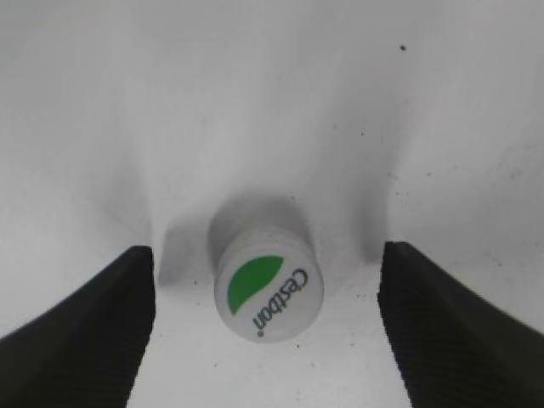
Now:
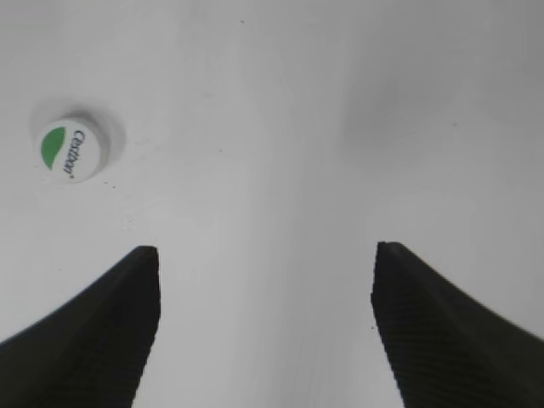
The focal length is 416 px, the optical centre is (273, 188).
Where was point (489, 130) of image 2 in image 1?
out of view
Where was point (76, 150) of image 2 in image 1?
[286, 297]
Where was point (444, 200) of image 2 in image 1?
out of view
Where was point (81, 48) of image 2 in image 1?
[350, 137]
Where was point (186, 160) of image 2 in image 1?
hidden
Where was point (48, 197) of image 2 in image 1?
[194, 333]
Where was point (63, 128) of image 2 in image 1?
[278, 260]
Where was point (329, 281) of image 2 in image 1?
out of view
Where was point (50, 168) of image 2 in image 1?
[233, 315]
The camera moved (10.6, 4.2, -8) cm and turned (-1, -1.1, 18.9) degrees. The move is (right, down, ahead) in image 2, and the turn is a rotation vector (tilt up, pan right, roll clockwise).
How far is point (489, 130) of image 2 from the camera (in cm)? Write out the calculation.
Same point in image 1: out of view, so can't triangulate
Estimated depth ≈ 21.8 cm
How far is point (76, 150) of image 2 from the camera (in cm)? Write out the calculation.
Same point in image 1: (286, 297)
Lens distortion: small
With the camera's turn undone = (286, 297) rotated by (1, 1.1, -18.9) degrees = (327, 278)
Disparity in x = 327 − 76 = 251 px
Pixels from centre = 327 − 273 = 54 px
Depth = (focal length × move right − pixels from centre × move ahead) / disparity = (416 × 10.6 − 54 × (-8)) / 251 = (4409.6 − (-432)) / 251 = 4841.6 / 251 = 19.3 cm
